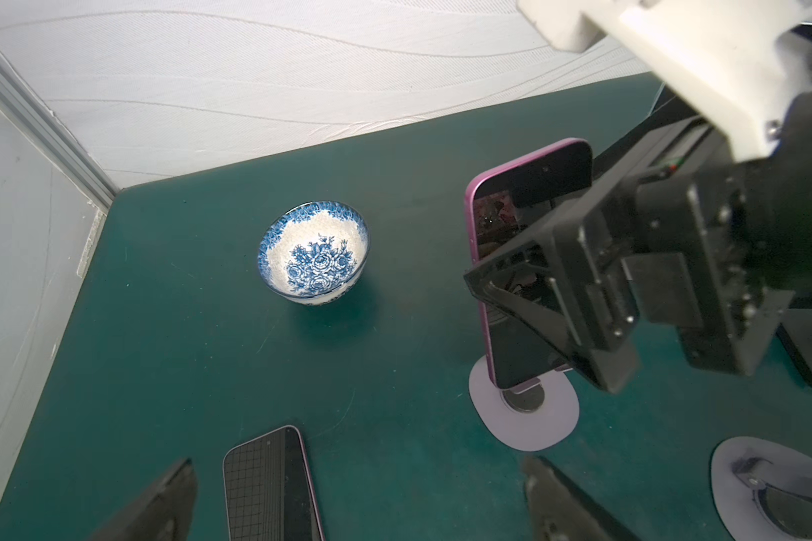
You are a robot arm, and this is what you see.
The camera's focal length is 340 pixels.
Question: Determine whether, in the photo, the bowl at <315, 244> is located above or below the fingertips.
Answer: Above.

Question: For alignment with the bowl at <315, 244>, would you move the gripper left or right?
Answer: Left.

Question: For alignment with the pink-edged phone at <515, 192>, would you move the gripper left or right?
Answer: Right.

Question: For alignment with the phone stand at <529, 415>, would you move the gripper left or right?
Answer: Right.

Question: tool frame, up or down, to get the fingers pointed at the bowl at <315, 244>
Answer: Down.

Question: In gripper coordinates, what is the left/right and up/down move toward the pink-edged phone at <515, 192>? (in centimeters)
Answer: Right: 8.4 cm and up: 5.1 cm.

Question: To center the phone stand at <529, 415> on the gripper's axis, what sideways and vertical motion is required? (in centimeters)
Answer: Right: 14.7 cm and down: 12.8 cm.

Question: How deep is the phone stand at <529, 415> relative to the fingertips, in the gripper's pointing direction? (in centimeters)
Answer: ~14.4 cm.

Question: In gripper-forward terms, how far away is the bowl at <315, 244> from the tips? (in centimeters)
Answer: ~31.4 cm.

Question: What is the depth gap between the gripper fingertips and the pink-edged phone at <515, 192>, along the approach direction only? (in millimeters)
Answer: ~114 mm.

